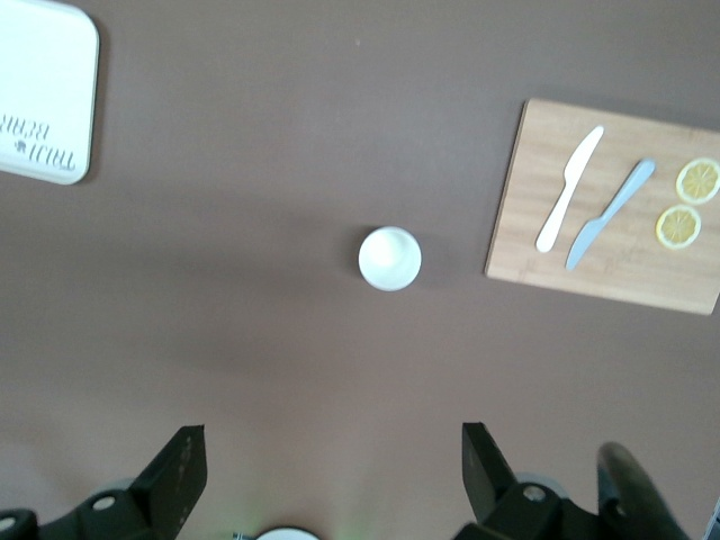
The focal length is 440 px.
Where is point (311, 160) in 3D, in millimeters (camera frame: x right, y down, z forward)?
(-69, -150, 585)

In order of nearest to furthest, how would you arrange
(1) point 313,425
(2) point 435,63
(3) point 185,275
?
(2) point 435,63
(3) point 185,275
(1) point 313,425

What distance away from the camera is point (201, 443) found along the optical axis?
0.149m

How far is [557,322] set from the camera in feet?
2.071

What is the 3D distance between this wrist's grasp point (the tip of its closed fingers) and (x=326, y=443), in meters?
0.563

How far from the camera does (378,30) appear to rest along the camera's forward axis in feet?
1.795

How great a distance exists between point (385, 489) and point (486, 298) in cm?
35.3

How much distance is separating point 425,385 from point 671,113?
0.498 m

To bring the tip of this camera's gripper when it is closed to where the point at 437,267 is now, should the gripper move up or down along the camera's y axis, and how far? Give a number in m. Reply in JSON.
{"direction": "up", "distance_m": 0.066}

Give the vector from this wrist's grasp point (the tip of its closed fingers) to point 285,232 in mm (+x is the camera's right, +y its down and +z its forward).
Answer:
(-97, -115, 444)

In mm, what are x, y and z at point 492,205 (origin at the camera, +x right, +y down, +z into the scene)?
(177, -91, 595)

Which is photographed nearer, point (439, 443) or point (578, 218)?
point (578, 218)

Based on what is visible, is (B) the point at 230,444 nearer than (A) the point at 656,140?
No

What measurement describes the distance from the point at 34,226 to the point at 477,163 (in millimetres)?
625

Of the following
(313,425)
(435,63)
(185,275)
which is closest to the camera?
(435,63)

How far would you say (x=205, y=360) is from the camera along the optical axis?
2.145 feet

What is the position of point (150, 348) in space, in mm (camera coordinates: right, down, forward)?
(-319, 115, 651)

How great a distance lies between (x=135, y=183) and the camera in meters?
0.595

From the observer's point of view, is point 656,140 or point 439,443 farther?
point 439,443

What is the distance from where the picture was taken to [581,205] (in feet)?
1.917

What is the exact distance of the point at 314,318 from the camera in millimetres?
636

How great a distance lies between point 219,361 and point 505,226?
0.459m

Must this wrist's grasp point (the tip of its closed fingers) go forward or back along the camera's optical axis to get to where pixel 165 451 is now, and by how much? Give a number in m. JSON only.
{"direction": "back", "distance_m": 0.035}

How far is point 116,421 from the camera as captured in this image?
0.680m

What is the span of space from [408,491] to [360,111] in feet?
1.919

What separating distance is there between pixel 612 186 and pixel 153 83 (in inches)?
24.49

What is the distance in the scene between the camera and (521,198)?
0.584 m
